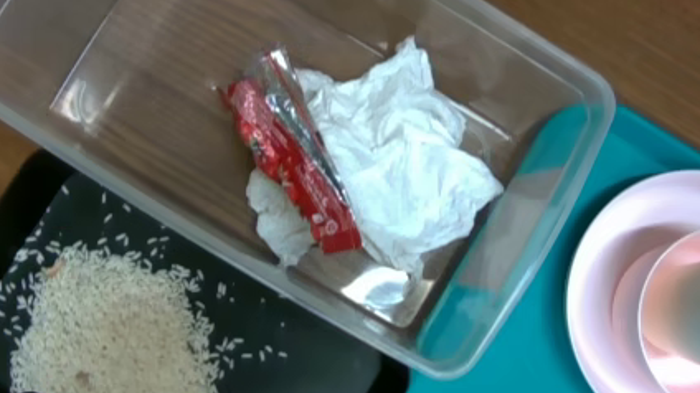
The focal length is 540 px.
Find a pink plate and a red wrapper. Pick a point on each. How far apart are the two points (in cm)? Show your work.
Pink plate: pixel (679, 202), depth ≈ 37.2 cm
Red wrapper: pixel (264, 94), depth ≈ 32.2 cm
Offset in the image plane ≈ 29.2 cm
Depth offset = 37.2 − 32.2 = 5.0 cm
Straight-line distance = √(offset in the image plane² + depth offset²) = √(29.2² + 5.0²) = 29.6 cm
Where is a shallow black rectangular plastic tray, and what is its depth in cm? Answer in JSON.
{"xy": [337, 383], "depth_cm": 36.2}
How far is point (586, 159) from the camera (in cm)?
28.4
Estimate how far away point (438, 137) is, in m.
0.347
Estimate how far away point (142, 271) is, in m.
0.358
